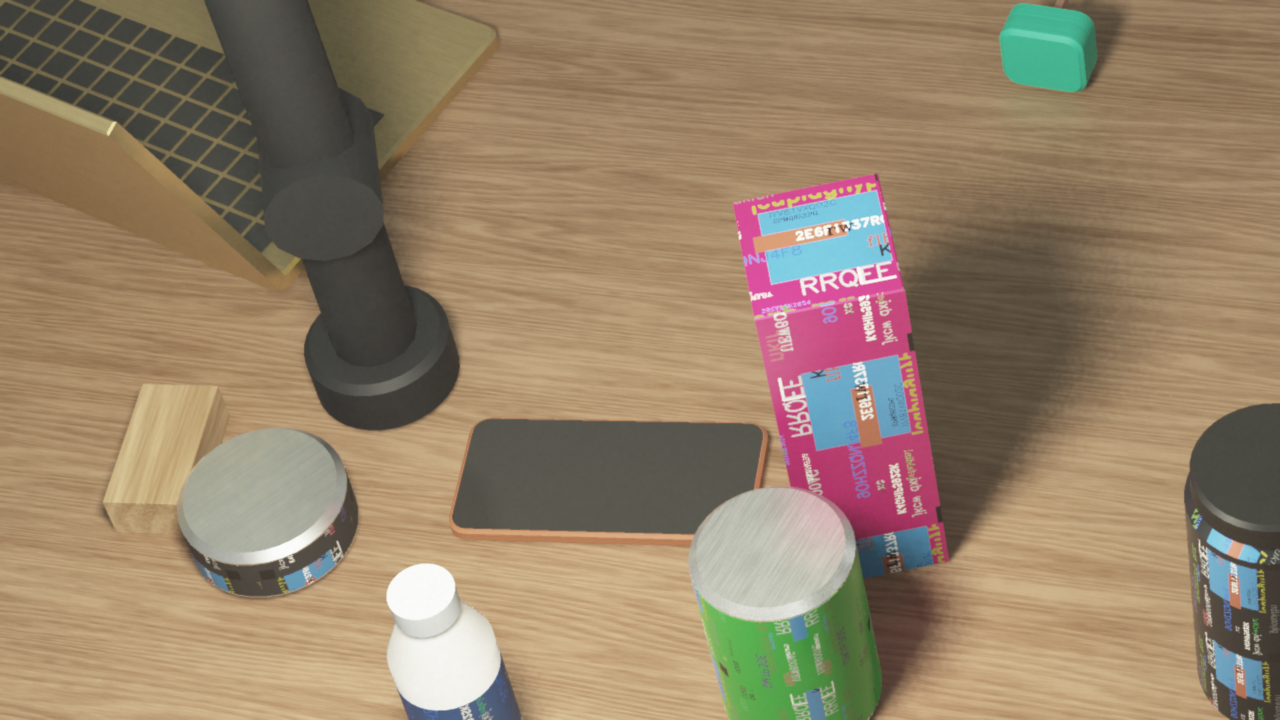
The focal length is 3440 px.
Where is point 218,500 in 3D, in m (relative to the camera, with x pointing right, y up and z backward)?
(-0.205, -0.068, -1.676)

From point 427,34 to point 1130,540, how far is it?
0.526 meters

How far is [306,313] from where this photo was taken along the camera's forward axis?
1797 millimetres

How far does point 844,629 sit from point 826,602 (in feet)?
0.090

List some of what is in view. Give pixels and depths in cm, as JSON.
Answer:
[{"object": "box", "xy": [844, 365], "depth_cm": 150.9}, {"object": "phone", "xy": [602, 479], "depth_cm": 167.9}]

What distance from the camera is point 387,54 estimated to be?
1.899 meters

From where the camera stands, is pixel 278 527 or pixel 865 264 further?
pixel 278 527

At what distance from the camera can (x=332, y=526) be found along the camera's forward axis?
1661 mm

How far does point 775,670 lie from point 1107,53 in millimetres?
471

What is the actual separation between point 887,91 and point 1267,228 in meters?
0.226

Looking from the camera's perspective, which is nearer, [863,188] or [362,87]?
[863,188]

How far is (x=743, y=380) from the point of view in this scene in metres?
1.716

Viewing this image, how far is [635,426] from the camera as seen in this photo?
5.569 ft

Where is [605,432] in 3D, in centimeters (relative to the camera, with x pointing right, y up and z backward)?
(-1.7, -3.6, -169.8)

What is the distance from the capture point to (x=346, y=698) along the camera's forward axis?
1.628 metres

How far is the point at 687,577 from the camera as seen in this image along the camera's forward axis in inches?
64.61

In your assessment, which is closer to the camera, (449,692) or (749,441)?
(449,692)

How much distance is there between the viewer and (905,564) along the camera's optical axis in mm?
1618
